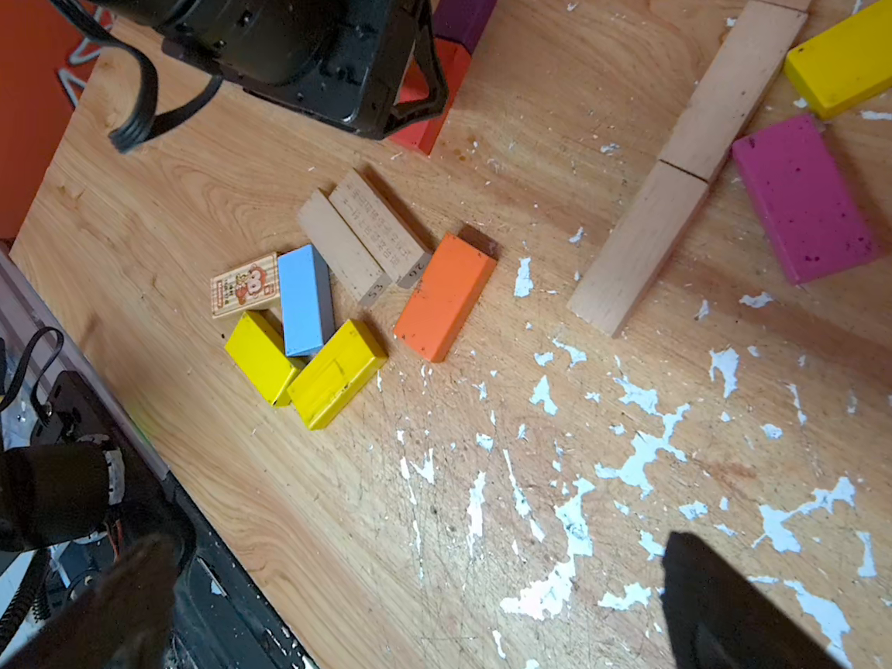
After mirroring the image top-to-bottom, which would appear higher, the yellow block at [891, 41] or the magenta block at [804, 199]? the magenta block
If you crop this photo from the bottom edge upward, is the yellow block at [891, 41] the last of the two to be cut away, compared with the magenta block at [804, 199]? yes
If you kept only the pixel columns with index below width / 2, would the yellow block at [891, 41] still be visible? no
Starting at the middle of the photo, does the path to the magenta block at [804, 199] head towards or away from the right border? towards
